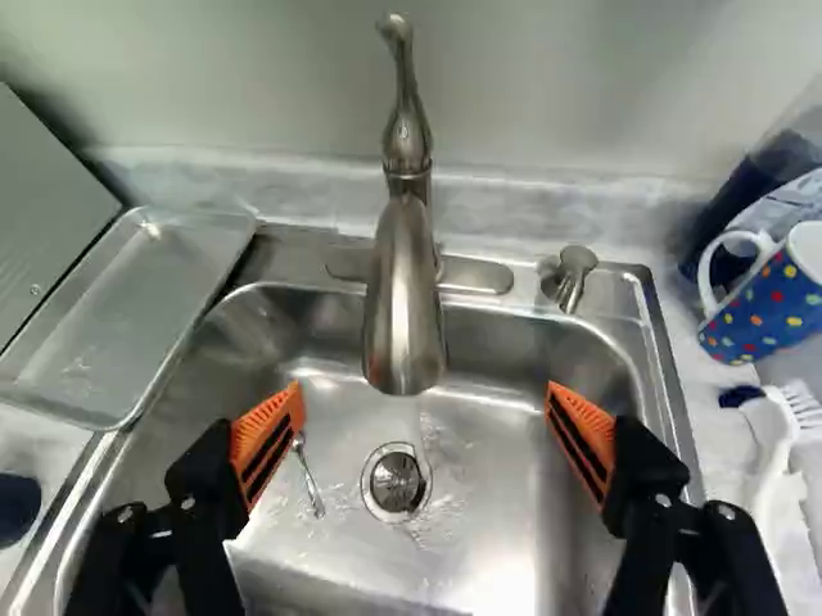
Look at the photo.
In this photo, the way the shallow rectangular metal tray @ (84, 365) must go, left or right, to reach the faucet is right.
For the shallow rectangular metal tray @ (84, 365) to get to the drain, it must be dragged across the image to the right.
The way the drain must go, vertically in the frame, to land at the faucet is up.
